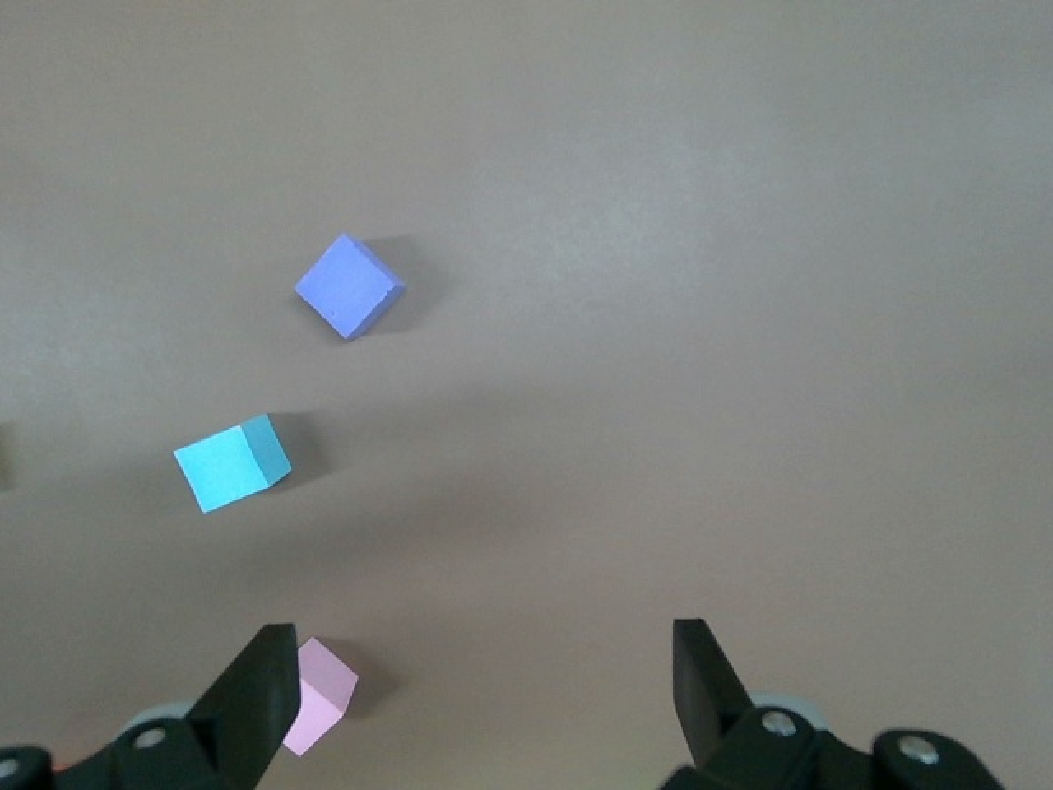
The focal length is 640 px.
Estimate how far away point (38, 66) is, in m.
0.540
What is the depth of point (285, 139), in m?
0.552
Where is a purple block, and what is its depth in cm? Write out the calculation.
Pixel: (347, 283)
Endpoints: (319, 256), (377, 314)
Apparent size = sqrt((377 - 319)^2 + (314 - 256)^2) = 82 px
Real size ≈ 6.5 cm
Depth = focal length * real size / apparent size = 640 * 6.5 / 82 = 50.7 cm
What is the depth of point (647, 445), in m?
0.597
